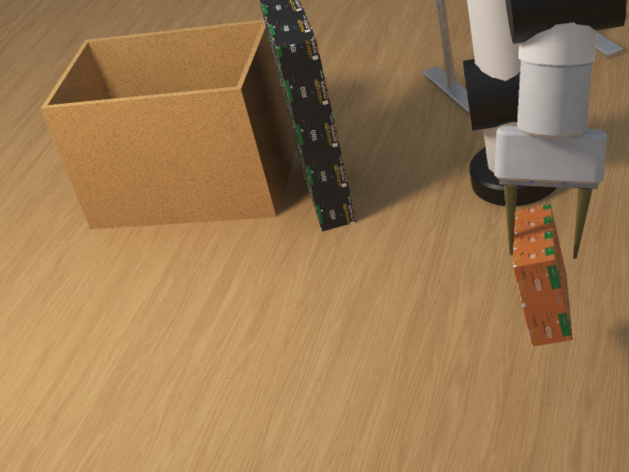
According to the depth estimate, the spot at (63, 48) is 2.2 metres from the camera.
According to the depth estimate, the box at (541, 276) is 1.0 metres from the camera.
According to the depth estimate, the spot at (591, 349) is 1.3 metres from the camera.
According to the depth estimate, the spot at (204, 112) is 1.5 metres from the camera.
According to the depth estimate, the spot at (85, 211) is 1.6 metres from the camera.
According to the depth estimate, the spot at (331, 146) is 1.5 metres from the camera.
